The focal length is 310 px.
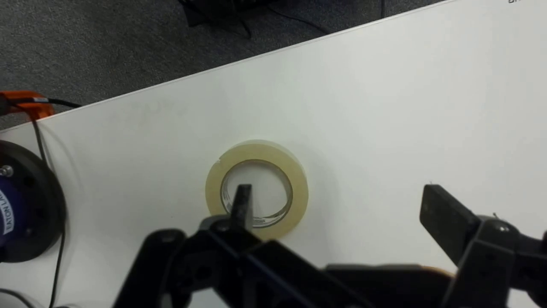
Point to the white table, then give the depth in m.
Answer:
[384, 106], 0.341 m

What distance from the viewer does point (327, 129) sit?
0.35 m

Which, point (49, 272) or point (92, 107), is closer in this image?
point (92, 107)

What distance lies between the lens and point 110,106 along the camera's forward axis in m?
0.36

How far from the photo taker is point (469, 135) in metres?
0.34

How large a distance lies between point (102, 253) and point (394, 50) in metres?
0.43

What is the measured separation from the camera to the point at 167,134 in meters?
0.36

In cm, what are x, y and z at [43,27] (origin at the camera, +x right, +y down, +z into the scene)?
(-81.6, -45.2, 111.3)

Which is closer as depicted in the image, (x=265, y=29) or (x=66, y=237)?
(x=66, y=237)

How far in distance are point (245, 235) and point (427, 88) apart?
0.30 m

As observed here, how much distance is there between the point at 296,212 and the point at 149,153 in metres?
0.19

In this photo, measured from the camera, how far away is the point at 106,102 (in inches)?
14.21

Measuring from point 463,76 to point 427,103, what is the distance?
0.04 meters

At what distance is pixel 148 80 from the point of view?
111.5 cm

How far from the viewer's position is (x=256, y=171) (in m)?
0.37

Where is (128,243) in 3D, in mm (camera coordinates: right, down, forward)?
(-188, 114, 404)

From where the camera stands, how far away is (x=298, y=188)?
34.8 cm
